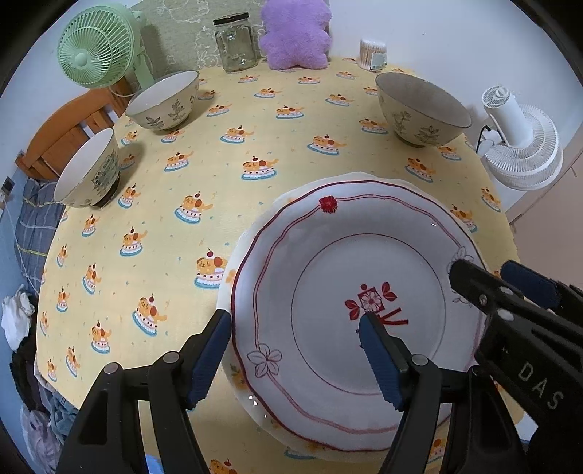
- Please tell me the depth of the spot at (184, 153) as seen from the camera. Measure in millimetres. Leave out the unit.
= 248
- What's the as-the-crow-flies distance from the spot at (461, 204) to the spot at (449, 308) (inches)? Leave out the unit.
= 5.7
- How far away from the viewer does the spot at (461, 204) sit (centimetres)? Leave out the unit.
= 20.1
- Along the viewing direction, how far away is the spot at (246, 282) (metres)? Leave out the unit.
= 0.129
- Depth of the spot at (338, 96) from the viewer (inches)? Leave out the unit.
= 11.1
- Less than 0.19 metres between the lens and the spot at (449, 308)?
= Yep.
